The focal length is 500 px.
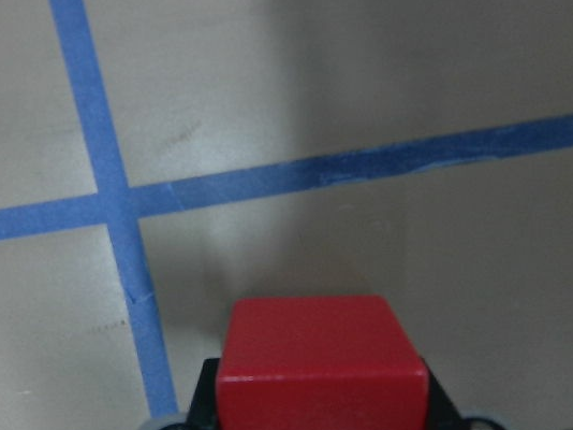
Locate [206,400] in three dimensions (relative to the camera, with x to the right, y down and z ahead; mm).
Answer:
(-21, 48, 129)

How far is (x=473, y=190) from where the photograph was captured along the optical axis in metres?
0.158

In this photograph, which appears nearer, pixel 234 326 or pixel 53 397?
pixel 234 326

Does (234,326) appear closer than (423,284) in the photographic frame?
Yes

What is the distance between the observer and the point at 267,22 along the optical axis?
14.6 centimetres

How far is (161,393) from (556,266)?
5.45 inches

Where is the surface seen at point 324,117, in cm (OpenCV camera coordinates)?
(1.2, -3.0, 15.2)

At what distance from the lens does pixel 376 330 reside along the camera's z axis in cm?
13.9

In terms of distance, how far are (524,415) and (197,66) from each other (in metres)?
0.160

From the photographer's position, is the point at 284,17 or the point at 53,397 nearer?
the point at 284,17

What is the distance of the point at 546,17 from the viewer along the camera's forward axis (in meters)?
0.147

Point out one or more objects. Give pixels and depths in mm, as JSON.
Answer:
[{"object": "red block", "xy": [319, 376], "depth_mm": 119}]

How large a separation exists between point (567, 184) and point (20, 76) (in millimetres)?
172

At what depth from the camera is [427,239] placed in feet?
0.530

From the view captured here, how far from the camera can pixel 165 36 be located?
0.478ft

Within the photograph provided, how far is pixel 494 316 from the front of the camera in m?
0.168

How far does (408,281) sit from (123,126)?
4.05 inches

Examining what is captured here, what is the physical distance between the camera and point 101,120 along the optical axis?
15.1 cm
